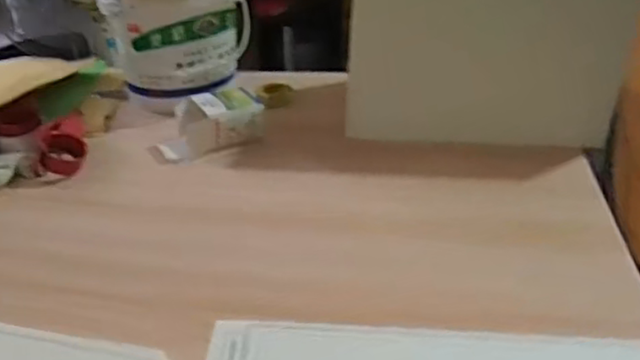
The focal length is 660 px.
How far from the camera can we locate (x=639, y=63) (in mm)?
1734

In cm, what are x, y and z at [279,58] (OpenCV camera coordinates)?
(-18.1, -52.6, 286.3)

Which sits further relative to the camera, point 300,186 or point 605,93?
point 605,93

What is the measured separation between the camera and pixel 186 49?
1108mm

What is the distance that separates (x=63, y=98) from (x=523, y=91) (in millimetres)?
747

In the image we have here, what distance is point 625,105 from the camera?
1855 millimetres

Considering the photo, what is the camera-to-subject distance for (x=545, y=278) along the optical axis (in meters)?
0.739

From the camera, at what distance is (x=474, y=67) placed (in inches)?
38.28

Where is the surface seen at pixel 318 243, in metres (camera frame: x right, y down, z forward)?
(-0.004, 0.073, 0.768)

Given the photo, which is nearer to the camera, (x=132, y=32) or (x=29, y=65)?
(x=132, y=32)

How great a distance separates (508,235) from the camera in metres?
0.754

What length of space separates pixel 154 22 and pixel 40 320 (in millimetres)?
549

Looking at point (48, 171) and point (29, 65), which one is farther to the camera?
point (29, 65)

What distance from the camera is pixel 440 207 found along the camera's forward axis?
776 millimetres

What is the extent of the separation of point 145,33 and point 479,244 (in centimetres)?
66.0

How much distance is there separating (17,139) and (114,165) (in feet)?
0.573

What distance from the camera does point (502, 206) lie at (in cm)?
76.7

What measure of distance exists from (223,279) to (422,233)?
0.232m

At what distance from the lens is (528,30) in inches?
36.87

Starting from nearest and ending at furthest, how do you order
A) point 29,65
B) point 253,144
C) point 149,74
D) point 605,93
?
point 605,93 < point 253,144 < point 149,74 < point 29,65

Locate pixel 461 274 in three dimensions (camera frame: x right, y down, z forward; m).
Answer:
(0.151, 0.104, 0.759)

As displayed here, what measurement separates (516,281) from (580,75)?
13.27 inches

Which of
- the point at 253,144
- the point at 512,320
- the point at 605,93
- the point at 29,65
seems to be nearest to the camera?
the point at 512,320
